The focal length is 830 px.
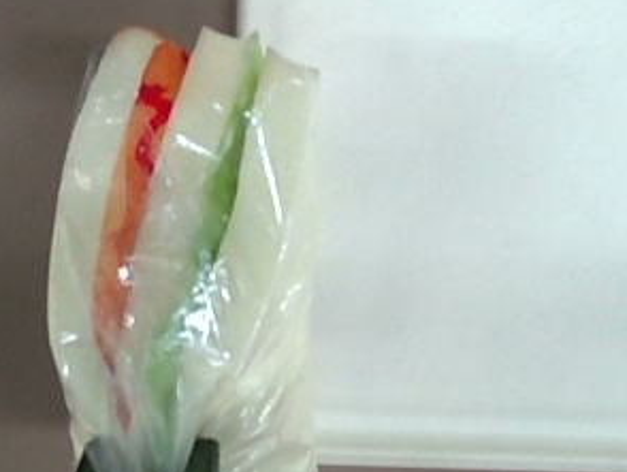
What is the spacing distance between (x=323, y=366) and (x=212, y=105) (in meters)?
0.169

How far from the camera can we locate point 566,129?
0.271 m

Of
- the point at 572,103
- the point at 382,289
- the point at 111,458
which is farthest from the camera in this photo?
the point at 382,289

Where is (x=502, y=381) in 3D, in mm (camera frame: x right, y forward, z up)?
(67, 305, -52)

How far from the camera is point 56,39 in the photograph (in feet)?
0.835

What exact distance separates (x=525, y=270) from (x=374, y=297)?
0.172ft

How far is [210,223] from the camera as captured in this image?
14.1cm

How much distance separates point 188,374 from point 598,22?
18.5 centimetres

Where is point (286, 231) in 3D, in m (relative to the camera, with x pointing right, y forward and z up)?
(-0.005, 0.144, 0.001)

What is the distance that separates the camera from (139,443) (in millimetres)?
134

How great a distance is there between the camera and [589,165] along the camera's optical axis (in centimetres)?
27.6

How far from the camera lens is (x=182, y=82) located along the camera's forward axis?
149 mm

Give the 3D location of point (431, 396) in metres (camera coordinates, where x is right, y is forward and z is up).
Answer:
(0.042, 0.306, -0.058)

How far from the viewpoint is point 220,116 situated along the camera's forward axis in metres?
0.146

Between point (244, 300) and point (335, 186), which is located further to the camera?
point (335, 186)

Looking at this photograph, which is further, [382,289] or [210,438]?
[382,289]

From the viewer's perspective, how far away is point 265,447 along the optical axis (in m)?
0.156

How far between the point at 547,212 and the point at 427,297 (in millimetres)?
49

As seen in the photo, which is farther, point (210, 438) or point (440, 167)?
point (440, 167)

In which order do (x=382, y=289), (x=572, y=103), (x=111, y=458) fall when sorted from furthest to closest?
(x=382, y=289), (x=572, y=103), (x=111, y=458)

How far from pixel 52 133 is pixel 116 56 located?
0.122 meters

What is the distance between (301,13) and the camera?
0.828ft
